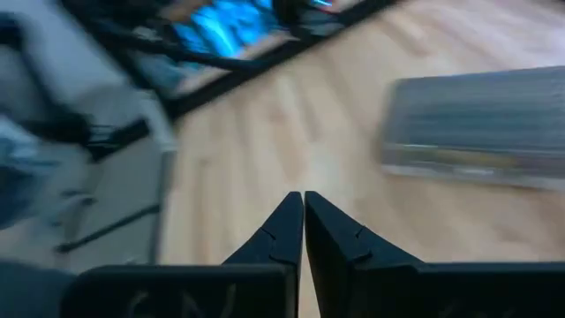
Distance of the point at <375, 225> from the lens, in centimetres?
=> 33.3 centimetres
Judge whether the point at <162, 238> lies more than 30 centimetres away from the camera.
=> yes
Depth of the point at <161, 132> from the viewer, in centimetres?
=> 61.4 centimetres
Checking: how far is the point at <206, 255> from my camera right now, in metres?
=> 0.404 metres
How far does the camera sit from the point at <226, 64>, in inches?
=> 24.5 inches
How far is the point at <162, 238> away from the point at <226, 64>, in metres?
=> 0.378 metres
